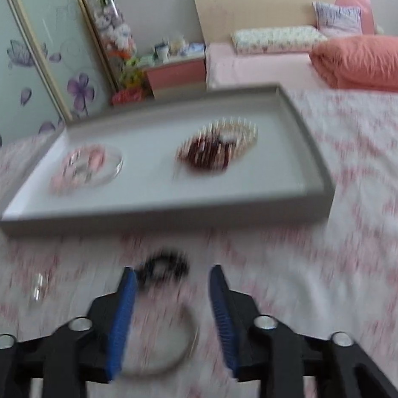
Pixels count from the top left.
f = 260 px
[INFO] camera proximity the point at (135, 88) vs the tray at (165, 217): the tray at (165, 217)
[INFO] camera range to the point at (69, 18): 146.3 cm
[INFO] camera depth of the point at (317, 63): 117.9 cm
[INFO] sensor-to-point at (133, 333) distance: 15.0 cm
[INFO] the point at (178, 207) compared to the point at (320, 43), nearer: the point at (178, 207)
